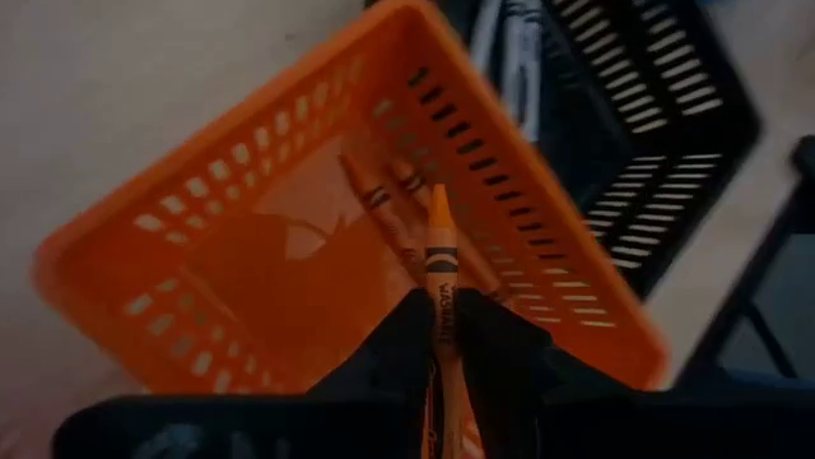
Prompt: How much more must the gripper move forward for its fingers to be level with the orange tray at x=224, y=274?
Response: I'd say 3 cm.

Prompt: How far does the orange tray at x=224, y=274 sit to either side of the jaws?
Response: 8 cm left, more or less.

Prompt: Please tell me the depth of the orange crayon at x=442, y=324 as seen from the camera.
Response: Roughly 9 cm from the viewpoint.

